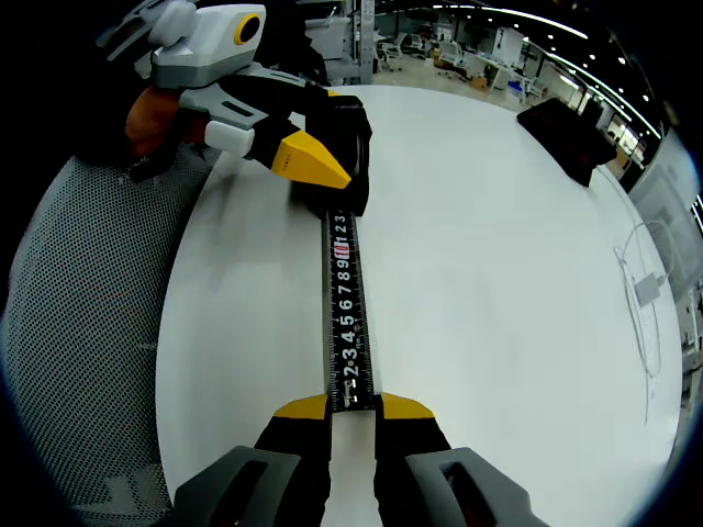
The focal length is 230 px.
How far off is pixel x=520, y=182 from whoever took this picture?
~203 millimeters.

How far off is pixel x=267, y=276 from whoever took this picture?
~153 millimeters.

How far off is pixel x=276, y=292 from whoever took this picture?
~148 millimeters.

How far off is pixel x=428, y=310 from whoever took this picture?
~142 millimeters.

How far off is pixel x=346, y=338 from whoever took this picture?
~126 millimeters.

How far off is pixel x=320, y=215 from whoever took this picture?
~178 millimeters.

